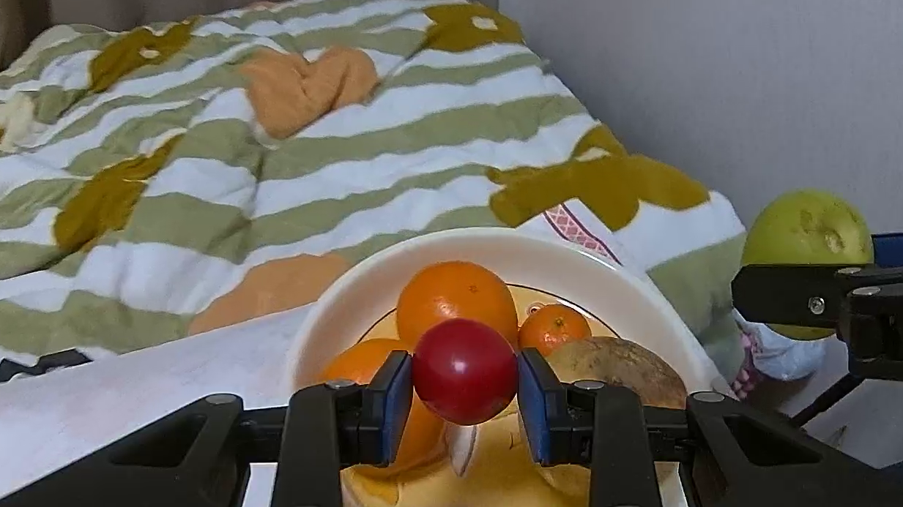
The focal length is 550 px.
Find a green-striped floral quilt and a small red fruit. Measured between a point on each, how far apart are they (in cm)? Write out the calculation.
Green-striped floral quilt: pixel (247, 139), depth ≈ 67.1 cm
Small red fruit: pixel (463, 371), depth ≈ 14.1 cm
Difference across the image ≈ 33.3 cm
Depth difference = 67.1 - 14.1 = 53.0 cm
Straight-line distance = √(difference across the image² + depth difference²) = √(33.3² + 53.0²) = 62.6 cm
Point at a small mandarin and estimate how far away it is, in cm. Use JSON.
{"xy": [555, 327], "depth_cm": 25.9}
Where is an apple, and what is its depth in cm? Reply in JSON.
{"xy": [806, 234], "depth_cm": 15.2}
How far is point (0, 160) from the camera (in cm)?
59.7
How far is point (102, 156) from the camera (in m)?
0.665
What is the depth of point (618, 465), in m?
0.077
